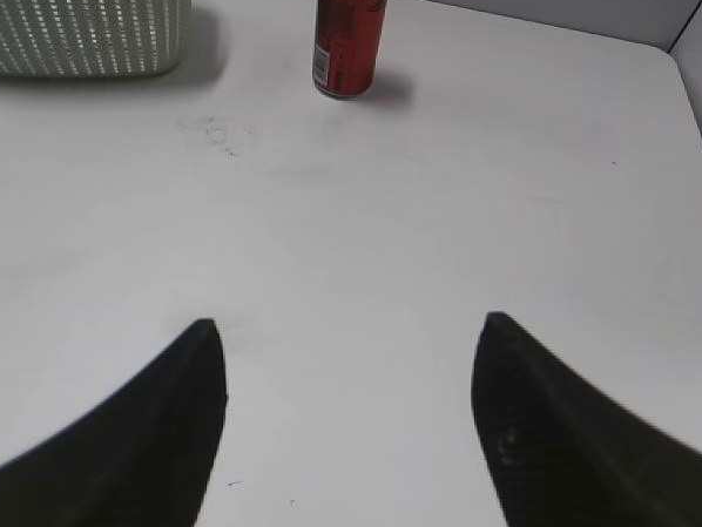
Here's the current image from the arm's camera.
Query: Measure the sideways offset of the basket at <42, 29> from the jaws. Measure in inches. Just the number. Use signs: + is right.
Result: -8.7
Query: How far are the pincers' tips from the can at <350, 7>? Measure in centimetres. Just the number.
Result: 37.8
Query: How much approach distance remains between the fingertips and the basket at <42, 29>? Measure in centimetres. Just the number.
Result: 35.9
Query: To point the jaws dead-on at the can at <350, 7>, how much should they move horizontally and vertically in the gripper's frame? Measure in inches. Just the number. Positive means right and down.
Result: (0.2, -2.2)
